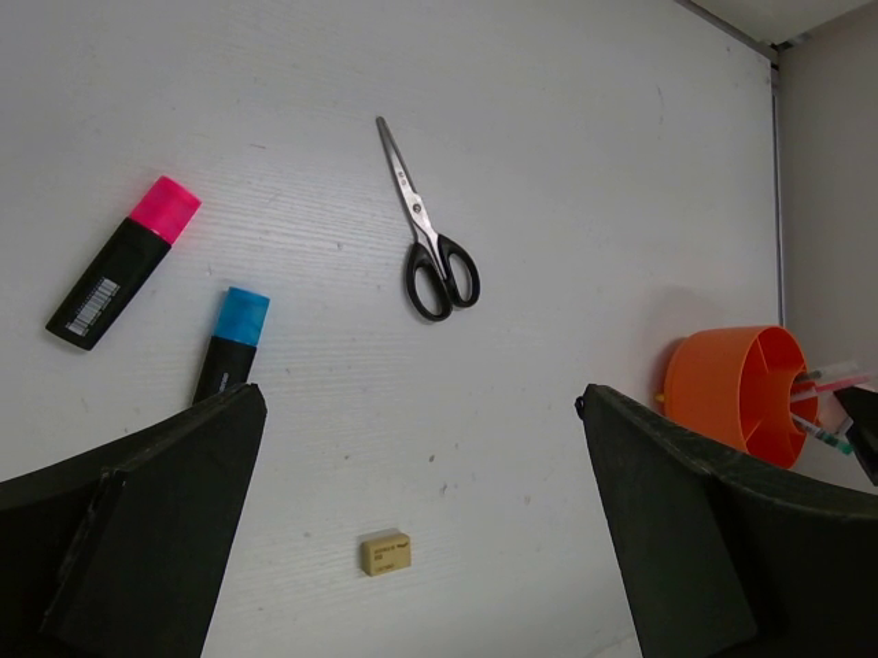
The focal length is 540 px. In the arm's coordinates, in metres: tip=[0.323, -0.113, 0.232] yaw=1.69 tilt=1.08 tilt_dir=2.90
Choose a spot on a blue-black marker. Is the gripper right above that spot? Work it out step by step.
Blue-black marker: pixel (229, 357)
Going straight down, the gripper lands at: (238, 387)
Error right in the image ≈ -0.009 m
Error up in the image ≈ 0.018 m
Image right, in the arm's axes = (cos(yaw), sin(yaw)) = (cos(1.69), sin(1.69)) = (-0.119, 0.993)
Image up, in the arm's axes = (-sin(yaw), cos(yaw)) = (-0.993, -0.119)
Move = error right × image right + error up × image up = -0.009 × (-0.119, 0.993) + 0.018 × (-0.993, -0.119) = (-0.017, -0.011) m
Target = tip + move = (0.323, -0.113) + (-0.017, -0.011) = (0.306, -0.124) m
Length of the move = √((-0.017)² + (-0.011)²) = 0.02025 m
Lined up (within 0.02 m)? 0.02025 ≥ 0.02, so no
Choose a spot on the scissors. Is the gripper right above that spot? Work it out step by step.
Scissors: pixel (431, 252)
Going straight down, the gripper lands at: (238, 387)
Error right in the image ≈ 0.138 m
Error up in the image ≈ 0.101 m
Image right, in the arm's axes = (cos(yaw), sin(yaw)) = (cos(1.69), sin(1.69)) = (-0.119, 0.993)
Image up, in the arm's axes = (-sin(yaw), cos(yaw)) = (-0.993, -0.119)
Move = error right × image right + error up × image up = 0.138 × (-0.119, 0.993) + 0.101 × (-0.993, -0.119) = (-0.117, 0.125) m
Target = tip + move = (0.323, -0.113) + (-0.117, 0.125) = (0.206, 0.012) m
Length of the move = √((-0.117)² + 0.125²) = 0.171 m
Lined up (within 0.02 m)? 0.171 ≥ 0.02, so no
